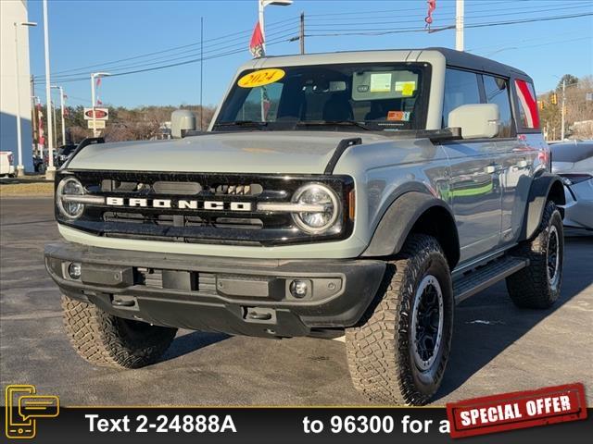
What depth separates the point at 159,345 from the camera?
15.3ft

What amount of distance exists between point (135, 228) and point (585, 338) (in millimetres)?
3643

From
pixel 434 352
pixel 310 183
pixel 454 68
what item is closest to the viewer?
pixel 310 183

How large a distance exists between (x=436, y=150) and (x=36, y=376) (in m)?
2.94

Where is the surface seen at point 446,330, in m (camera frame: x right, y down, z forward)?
(0.88, 0.64, 3.95)

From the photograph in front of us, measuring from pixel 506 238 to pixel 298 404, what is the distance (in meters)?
2.43

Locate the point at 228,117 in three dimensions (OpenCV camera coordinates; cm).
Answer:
(-51, -79, 505)

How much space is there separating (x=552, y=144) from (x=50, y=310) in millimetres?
8670

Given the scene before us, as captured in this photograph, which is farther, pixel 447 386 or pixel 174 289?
pixel 447 386

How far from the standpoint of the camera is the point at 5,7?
4356 cm

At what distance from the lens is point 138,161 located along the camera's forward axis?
3.58m

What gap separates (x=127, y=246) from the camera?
3.55 metres

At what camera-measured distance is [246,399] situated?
3.93 m

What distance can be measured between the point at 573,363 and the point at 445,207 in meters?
1.62

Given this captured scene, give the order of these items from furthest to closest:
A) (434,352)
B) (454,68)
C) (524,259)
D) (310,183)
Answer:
(524,259) > (454,68) > (434,352) > (310,183)

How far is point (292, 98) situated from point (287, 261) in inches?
79.4

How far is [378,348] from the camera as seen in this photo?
132 inches

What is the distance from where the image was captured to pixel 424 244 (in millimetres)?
3639

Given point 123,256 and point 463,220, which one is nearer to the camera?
point 123,256

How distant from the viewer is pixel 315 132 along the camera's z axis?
13.7 ft

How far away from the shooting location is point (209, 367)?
14.9 feet

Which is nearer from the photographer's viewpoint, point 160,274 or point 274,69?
point 160,274

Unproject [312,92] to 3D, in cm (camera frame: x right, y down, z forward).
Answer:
(12, -93, 480)
